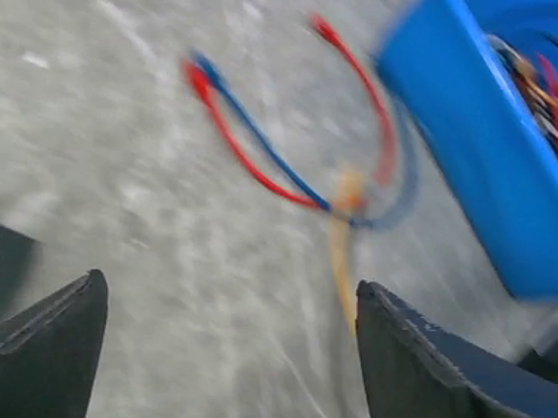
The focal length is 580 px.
<question>Relative to the point at column 81, row 242, how far back does the point at column 471, row 221 sit?</question>
<answer>24.5 cm</answer>
<question>Going by depth from the camera, is the point at column 513, row 293 the nearer one relative to the point at column 103, row 13?</question>
<answer>no</answer>
<question>For this image, determine the depth of the point at column 228, row 99.</question>
<answer>51.2 cm</answer>
